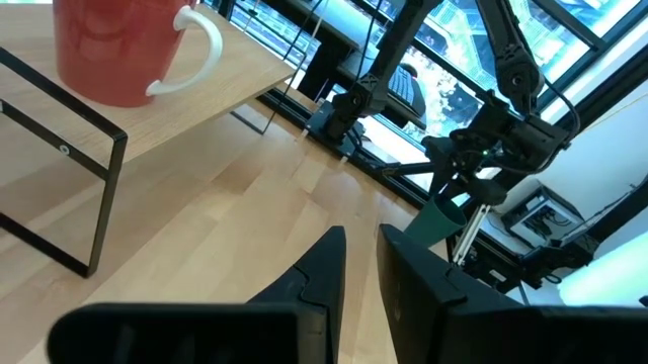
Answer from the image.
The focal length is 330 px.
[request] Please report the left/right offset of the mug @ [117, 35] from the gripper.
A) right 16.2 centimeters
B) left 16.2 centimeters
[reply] B
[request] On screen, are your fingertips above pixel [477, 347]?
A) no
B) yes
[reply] B
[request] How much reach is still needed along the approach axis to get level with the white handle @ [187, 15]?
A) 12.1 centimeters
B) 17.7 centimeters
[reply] B
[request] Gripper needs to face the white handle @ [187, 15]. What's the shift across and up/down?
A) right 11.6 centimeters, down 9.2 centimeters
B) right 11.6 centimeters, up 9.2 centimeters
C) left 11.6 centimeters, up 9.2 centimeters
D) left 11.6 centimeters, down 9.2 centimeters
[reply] C
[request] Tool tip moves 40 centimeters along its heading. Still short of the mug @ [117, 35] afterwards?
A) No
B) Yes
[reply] A
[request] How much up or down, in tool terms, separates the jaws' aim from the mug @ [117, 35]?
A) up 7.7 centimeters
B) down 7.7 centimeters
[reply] A
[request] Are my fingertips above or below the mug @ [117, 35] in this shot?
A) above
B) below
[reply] B
